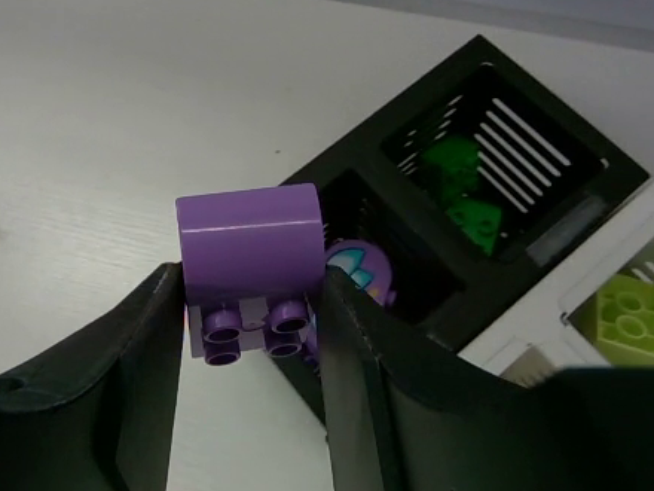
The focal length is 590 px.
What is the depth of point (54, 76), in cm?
47.6
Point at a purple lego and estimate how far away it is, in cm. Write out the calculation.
Pixel: (251, 243)
Edges: (185, 282), (324, 267)
Size in the image = sqrt((324 - 185)**2 + (282 - 267)**2) = 140 px
True size ~ 3.1 cm
Distance = focal length * true size / size in the image = 590 * 3.1 / 140 = 13.1 cm
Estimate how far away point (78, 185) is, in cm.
43.5
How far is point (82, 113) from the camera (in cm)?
45.9
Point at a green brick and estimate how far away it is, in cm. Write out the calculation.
Pixel: (477, 216)
Edges: (457, 199), (497, 235)
Size in the image = sqrt((497 - 457)**2 + (235 - 199)**2) = 54 px
True size ~ 3.1 cm
Distance = focal length * true size / size in the image = 590 * 3.1 / 54 = 33.9 cm
